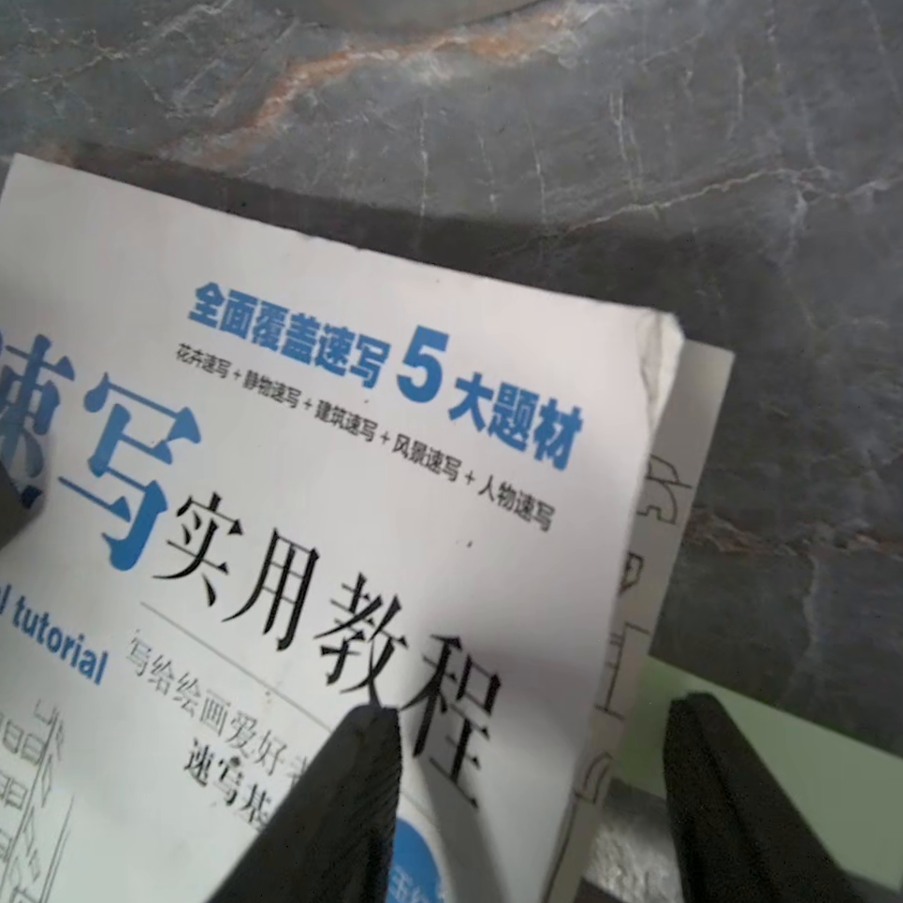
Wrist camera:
Which direction would be a mistaken instruction for sliding from the book at (324,448) over to the pale green sticky note at (860,792) in this image, left or right?
a. left
b. right
-> a
If the book at (324,448) were pushed directly away from the pale green sticky note at (860,792), would it move to the left or right in the image?
a. left
b. right
-> a
